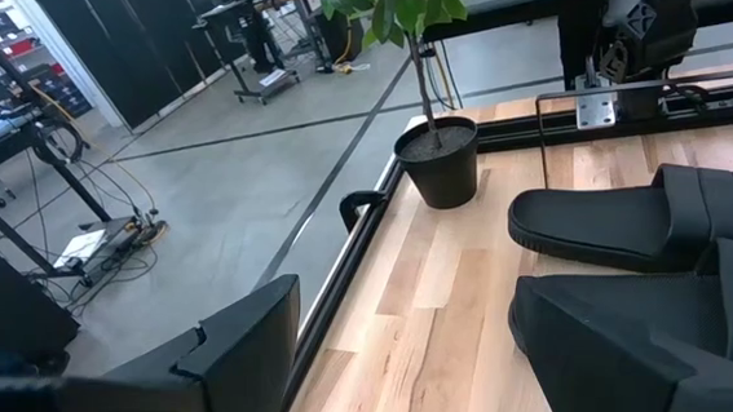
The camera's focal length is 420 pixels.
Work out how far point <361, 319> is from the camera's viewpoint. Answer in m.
0.507 meters.
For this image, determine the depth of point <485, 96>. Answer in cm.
281.5 centimeters.
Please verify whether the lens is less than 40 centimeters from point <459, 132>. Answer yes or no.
No.
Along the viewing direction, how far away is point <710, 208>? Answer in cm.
32.1 centimeters.
